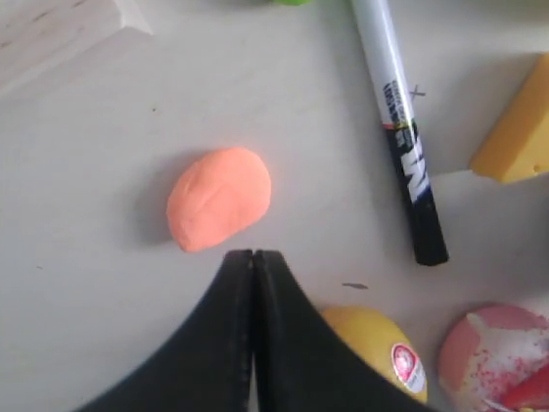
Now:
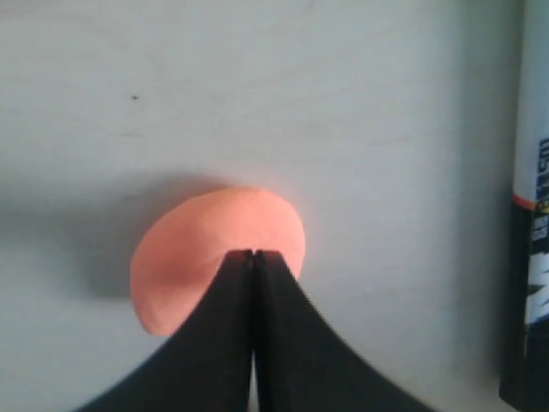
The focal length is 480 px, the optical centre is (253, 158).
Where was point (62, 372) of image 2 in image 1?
[129, 305]
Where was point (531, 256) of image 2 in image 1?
[401, 157]
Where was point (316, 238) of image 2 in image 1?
[276, 177]
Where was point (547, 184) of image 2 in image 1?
[395, 111]
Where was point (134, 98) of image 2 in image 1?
[153, 110]
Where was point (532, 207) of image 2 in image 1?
[392, 127]
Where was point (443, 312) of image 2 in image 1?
[367, 212]
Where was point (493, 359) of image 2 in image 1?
[408, 240]
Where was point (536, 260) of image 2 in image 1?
[405, 158]
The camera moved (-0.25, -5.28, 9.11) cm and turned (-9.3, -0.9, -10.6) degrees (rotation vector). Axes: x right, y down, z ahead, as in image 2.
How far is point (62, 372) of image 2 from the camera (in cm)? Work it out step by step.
Match in image 1: (129, 305)
Lens distortion: small
Corrected for the turn = (129, 305) rotated by (9.3, 0.9, 10.6) degrees = (124, 200)
Parallax in y = 200 - 372 = -172 px
Pixels from centre = 200 - 158 = 42 px
Depth = (focal length × move down - pixels from centre × move ahead) / parallax = (480 × (-5.28) - 42 × 9.11) / (-172) = (-2534.4 - 382.62) / (-172) = -2917.02 / (-172) = 17.0 cm
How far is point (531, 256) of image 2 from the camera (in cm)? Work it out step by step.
Match in image 1: (401, 157)
Lens distortion: small
Corrected for the turn = (401, 157) rotated by (9.3, 0.9, 10.6) degrees = (416, 107)
Parallax in y = 107 - 256 = -149 px
Pixels from centre = 107 - 158 = -51 px
Depth = (focal length × move down - pixels from centre × move ahead) / parallax = (480 × (-5.28) - (-51) × 9.11) / (-149) = (-2534.4 - (-464.61)) / (-149) = -2069.79 / (-149) = 13.9 cm
